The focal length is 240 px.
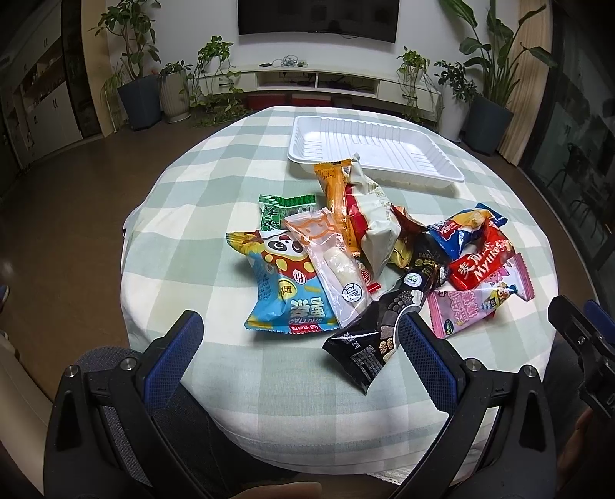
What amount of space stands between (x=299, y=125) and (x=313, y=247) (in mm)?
311

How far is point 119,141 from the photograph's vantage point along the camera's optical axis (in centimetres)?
168.6

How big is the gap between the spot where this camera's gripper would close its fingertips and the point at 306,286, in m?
0.045

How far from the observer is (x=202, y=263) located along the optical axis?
220 millimetres

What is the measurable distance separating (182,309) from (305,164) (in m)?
0.227

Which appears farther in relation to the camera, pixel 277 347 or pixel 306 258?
pixel 306 258

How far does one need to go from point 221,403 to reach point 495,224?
34.6 centimetres

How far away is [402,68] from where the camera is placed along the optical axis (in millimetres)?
1321

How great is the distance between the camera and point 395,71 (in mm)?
1583

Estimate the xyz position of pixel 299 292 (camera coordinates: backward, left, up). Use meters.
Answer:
(-0.166, 0.001, -0.033)

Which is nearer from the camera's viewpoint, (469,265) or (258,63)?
(469,265)

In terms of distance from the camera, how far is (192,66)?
1.518 m

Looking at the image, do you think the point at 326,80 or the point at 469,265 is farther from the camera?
the point at 326,80

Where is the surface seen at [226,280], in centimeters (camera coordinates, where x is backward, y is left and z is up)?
(-20.9, 6.8, -3.1)

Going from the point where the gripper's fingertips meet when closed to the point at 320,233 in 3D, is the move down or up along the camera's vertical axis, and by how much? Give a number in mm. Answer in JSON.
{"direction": "up", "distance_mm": 45}

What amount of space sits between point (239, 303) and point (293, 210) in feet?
0.382

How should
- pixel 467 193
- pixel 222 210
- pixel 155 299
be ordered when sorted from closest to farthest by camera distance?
pixel 155 299 < pixel 222 210 < pixel 467 193

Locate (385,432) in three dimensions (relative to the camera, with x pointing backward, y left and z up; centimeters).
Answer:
(-12.1, -6.0, -13.3)

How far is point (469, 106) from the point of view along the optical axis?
4.606 feet

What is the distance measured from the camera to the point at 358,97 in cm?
171.1

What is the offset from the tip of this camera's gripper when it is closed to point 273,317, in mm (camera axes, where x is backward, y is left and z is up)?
(-25, 18, -14)

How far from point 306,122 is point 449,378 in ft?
1.518

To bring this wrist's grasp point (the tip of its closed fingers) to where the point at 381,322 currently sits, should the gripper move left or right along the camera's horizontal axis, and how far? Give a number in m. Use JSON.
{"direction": "right", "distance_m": 0.056}

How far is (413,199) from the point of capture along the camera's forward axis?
0.297 m

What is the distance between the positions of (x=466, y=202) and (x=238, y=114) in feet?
6.242

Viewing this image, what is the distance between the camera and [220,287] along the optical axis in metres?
0.204

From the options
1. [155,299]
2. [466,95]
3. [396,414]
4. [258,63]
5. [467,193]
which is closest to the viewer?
[396,414]
